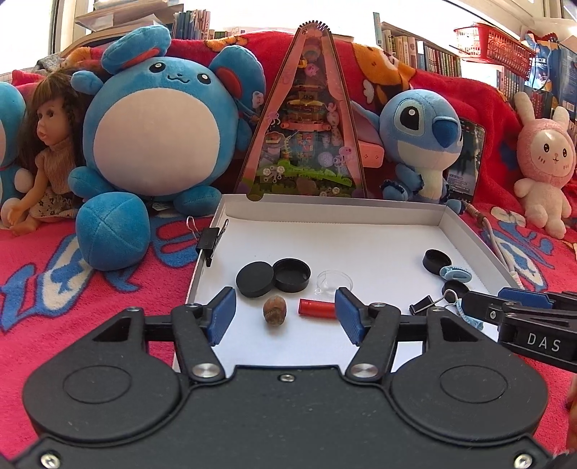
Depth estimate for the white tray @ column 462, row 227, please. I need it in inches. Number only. 11.5
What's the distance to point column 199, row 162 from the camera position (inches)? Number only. 11.3
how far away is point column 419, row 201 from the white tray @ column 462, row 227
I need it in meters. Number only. 0.084
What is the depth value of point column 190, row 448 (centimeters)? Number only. 3.4
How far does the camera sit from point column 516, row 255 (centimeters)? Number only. 28.9
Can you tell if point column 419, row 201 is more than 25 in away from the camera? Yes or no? No
